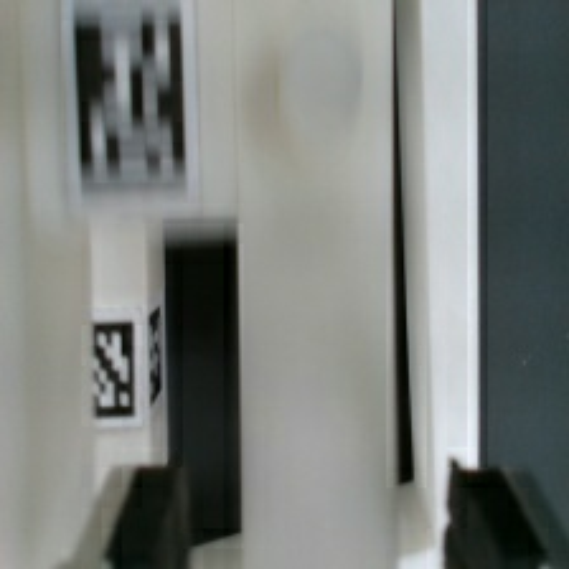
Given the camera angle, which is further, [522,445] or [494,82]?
[522,445]

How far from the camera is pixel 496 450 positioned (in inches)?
8.37

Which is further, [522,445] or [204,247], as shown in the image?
[522,445]

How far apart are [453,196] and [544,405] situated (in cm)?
10.1

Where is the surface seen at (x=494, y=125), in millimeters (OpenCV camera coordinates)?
(93, -39, 182)

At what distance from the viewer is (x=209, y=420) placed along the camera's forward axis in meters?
0.198

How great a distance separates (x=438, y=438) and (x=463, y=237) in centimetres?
5.1

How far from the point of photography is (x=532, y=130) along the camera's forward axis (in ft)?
0.601

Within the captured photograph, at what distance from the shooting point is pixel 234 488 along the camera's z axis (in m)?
0.205

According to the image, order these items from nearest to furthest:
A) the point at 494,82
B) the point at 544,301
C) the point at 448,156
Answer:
the point at 448,156
the point at 494,82
the point at 544,301

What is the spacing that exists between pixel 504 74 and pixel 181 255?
0.493 ft

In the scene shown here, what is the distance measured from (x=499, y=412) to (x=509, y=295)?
0.036 metres

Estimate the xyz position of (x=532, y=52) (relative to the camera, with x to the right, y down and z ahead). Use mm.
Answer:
(107, -56, 177)

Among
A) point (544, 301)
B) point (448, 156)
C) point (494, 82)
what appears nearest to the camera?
point (448, 156)

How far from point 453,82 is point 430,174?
20 millimetres

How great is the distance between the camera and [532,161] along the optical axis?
0.186 meters

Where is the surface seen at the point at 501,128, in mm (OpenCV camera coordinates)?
(96, -39, 182)

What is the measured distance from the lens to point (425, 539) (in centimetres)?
18.7

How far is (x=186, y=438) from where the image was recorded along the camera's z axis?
19.9 cm

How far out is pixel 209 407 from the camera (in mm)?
196

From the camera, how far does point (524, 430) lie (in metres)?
0.211

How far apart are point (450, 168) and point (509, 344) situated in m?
0.077

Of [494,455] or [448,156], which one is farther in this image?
[494,455]
